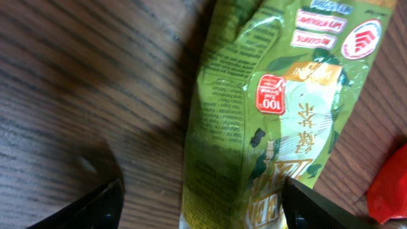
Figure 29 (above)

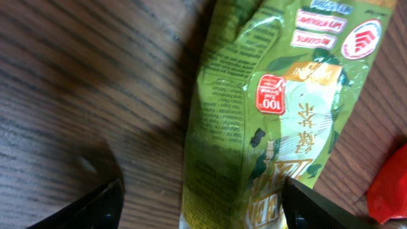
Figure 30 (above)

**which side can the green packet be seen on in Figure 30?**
Right.

